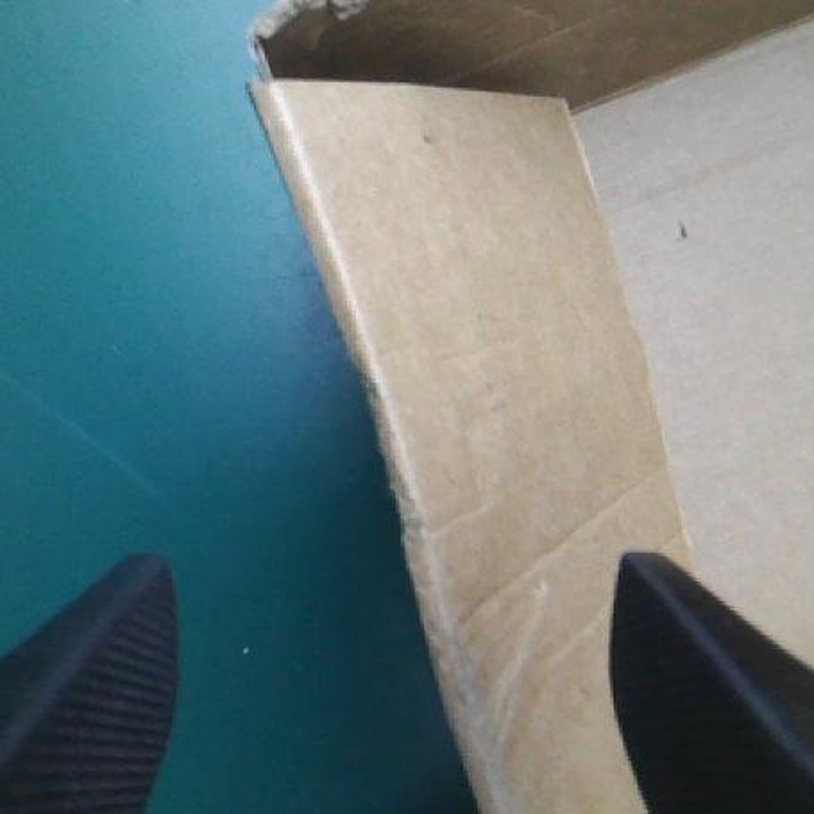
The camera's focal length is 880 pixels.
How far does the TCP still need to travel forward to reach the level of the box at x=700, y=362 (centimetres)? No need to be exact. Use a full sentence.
The approach-axis offset between the TCP and the box at x=700, y=362 is 13 centimetres.
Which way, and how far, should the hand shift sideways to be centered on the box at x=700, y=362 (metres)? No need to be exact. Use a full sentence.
The left-right offset of the box at x=700, y=362 with respect to the end effector is 0.08 metres right.
